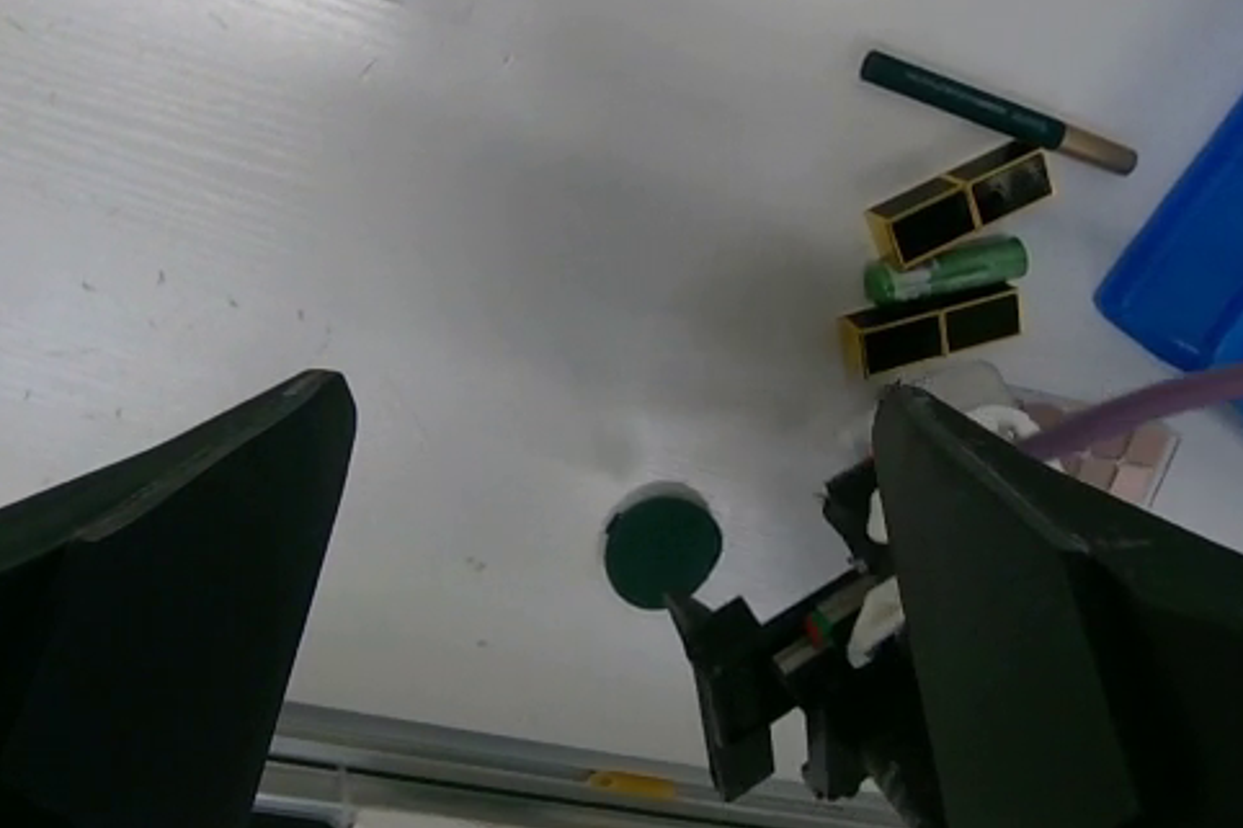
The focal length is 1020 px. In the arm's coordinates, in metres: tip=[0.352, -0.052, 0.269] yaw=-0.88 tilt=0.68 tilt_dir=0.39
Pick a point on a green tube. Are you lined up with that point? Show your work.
Green tube: at (988, 261)
Where the gripper would land if lowered vertically: (483, 175)
Gap right in the image: about 0.208 m
Gap up in the image: about -0.039 m
Image right, in the arm's axes = (cos(yaw), sin(yaw)) = (cos(-0.88), sin(-0.88)) = (0.637, -0.771)
Image up, in the arm's axes = (-sin(yaw), cos(yaw)) = (0.771, 0.637)
Move = gap right * image right + gap up * image up = 0.208 * (0.637, -0.771) + (-0.039) * (0.771, 0.637) = (0.102, -0.185) m
Target = tip + move = (0.352, -0.052) + (0.102, -0.185) = (0.454, -0.237) m
Length of the move = sqrt(0.102^2 + (-0.185)^2) = 0.211 m
Lined up (within 0.02 m)? 0.211 >= 0.02, so no
